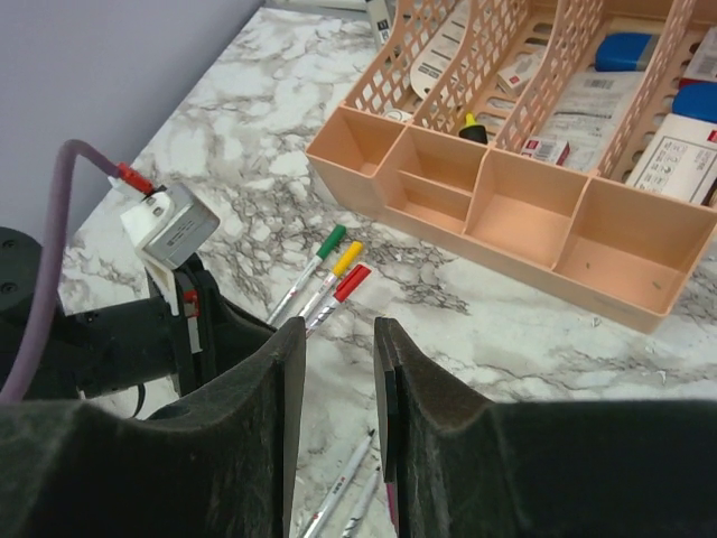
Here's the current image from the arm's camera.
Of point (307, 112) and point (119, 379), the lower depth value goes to point (119, 379).
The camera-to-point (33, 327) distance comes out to 19.6 cm.
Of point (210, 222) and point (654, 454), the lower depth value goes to point (654, 454).
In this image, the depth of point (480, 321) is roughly 38.9 cm.
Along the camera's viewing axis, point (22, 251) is 21.3 cm out.
